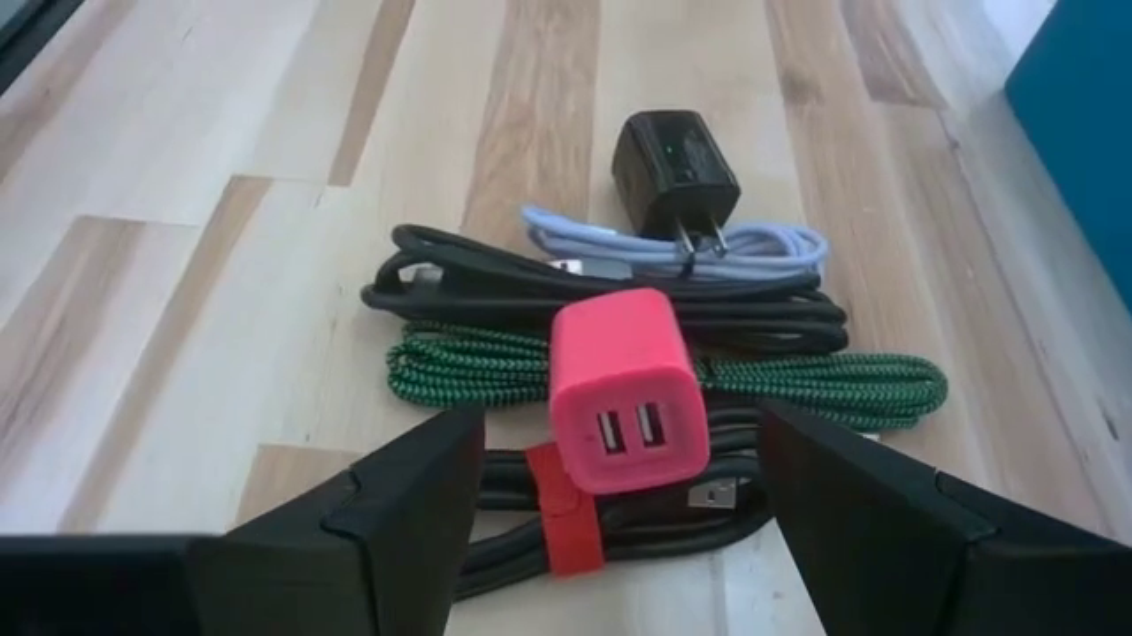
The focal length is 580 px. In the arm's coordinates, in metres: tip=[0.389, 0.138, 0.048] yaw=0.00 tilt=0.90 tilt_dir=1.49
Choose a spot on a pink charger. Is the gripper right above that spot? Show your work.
Pink charger: at (616, 387)
Spot straight below the gripper: (609, 454)
Error right in the picture ≈ 0.000 m
Error up in the picture ≈ 0.011 m
Picture right, in the arm's axes = (cos(yaw), sin(yaw)) = (cos(0.00), sin(0.00)) = (1.000, 0.000)
Picture up, in the arm's axes = (-sin(yaw), cos(yaw)) = (0.000, 1.000)
Move = error right × picture right + error up × picture up = 0.000 × (1.000, 0.000) + 0.011 × (0.000, 1.000) = (0.000, 0.011) m
New position = tip + move = (0.389, 0.138) + (0.000, 0.011) = (0.389, 0.149) m
Distance to move = √(0.000² + 0.011²) = 0.011 m
Lined up (within 0.02 m)? 0.011 < 0.02, so yes
